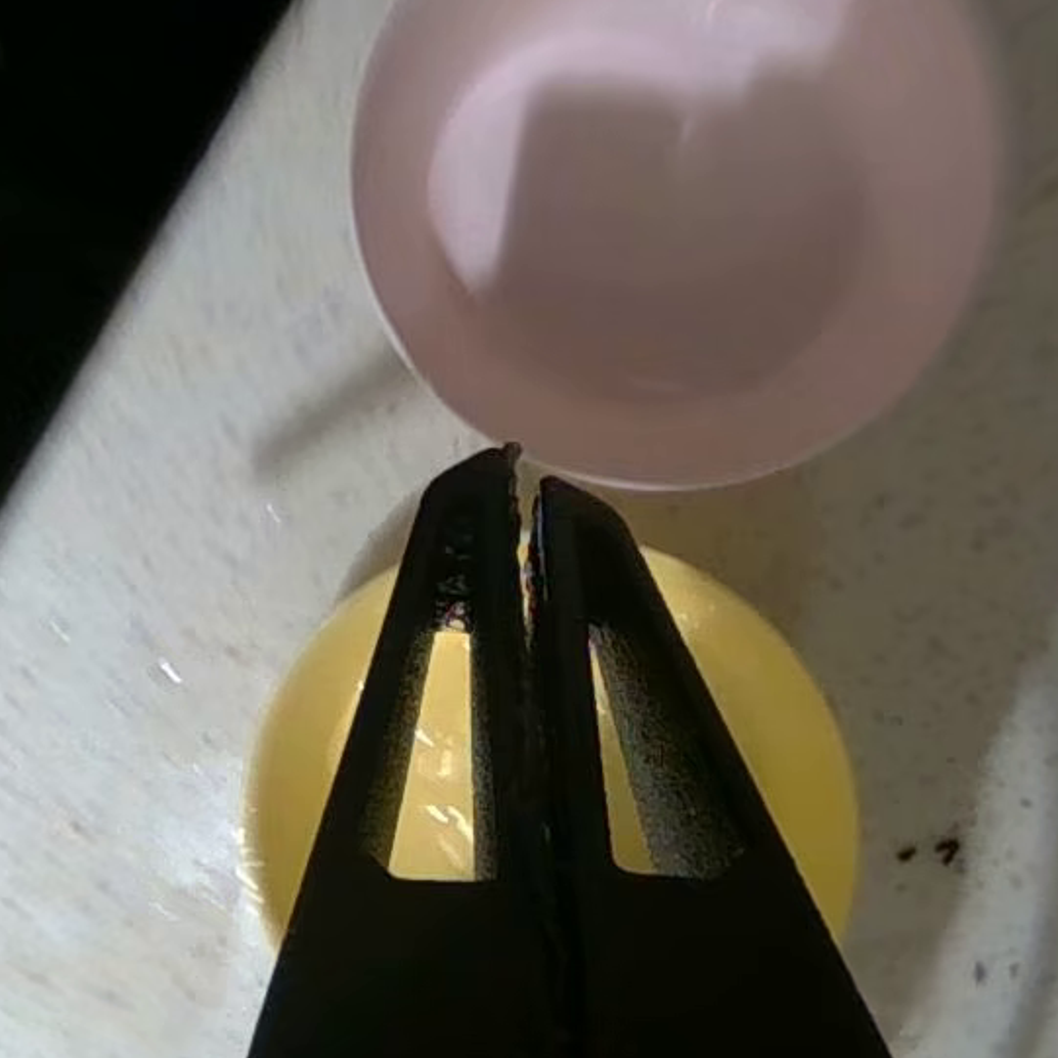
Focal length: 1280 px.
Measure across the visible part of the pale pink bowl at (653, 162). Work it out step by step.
True size: about 12.8 cm
Endpoints: (354, 162), (1002, 162)
Size in the image = 1002 - 354 = 648 px
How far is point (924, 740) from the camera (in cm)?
28.9
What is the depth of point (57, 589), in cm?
30.5
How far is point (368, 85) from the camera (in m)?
0.24
